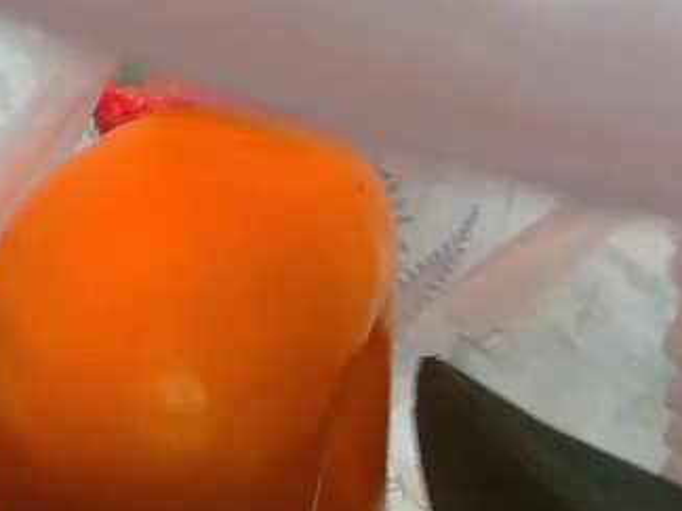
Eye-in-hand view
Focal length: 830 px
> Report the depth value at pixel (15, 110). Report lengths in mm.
334 millimetres.
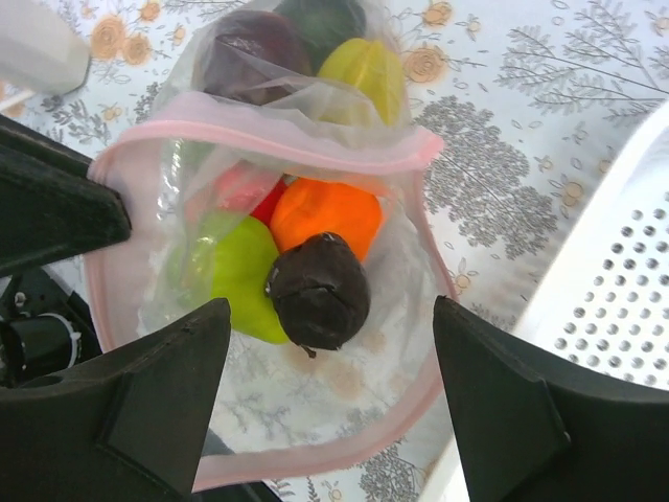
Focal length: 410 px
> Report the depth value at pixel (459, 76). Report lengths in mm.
301 millimetres.
